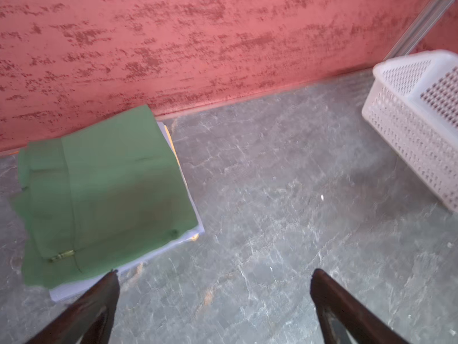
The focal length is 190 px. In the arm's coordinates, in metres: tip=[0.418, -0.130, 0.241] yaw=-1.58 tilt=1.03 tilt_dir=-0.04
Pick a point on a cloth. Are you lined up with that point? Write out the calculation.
Cloth: at (101, 204)
Going straight down, the gripper lands at: (204, 296)
Offset right in the image ~ -0.137 m
Offset up in the image ~ 0.093 m
Image right, in the arm's axes = (cos(yaw), sin(yaw)) = (cos(-1.58), sin(-1.58)) = (-0.009, -1.000)
Image up, in the arm's axes = (-sin(yaw), cos(yaw)) = (1.000, -0.009)
Move = offset right * image right + offset up * image up = -0.137 * (-0.009, -1.000) + 0.093 * (1.000, -0.009) = (0.094, 0.136) m
New position = tip + move = (0.418, -0.130) + (0.094, 0.136) = (0.512, 0.006) m
Distance to move = sqrt(0.094**2 + 0.136**2) = 0.165 m
Lined up (within 0.02 m)? 0.165 >= 0.02, so no
